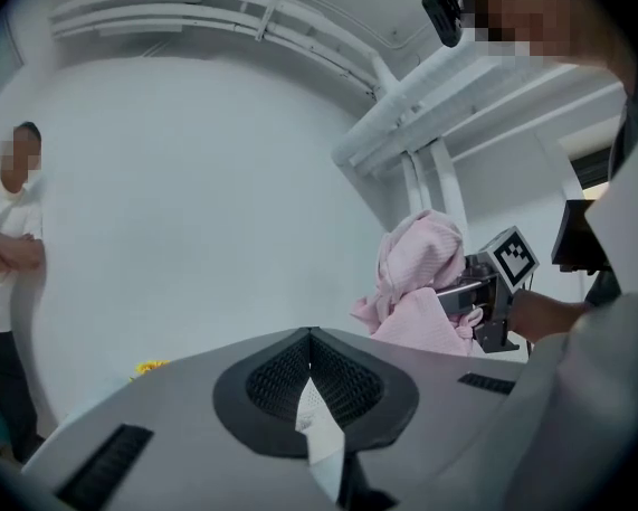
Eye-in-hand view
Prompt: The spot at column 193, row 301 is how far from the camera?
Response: roughly 19.6in

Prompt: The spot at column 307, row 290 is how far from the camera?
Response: roughly 29.2in

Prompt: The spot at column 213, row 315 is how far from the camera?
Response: roughly 20.8in

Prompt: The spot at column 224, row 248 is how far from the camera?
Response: roughly 22.7in

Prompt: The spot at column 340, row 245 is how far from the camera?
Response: roughly 34.4in

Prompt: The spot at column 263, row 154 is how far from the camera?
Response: roughly 28.0in

